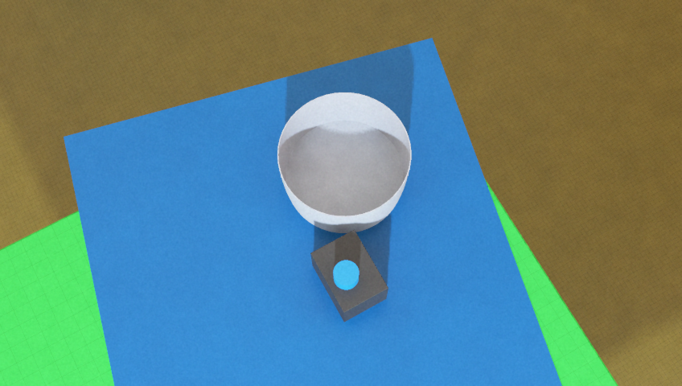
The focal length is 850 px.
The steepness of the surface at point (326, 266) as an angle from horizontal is 0°.
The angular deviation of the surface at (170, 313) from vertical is 90°.
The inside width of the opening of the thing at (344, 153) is 5 in.
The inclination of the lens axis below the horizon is 71°.
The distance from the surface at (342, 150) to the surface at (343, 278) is 7 in.
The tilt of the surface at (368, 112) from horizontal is 87°.
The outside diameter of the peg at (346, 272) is 1 in.
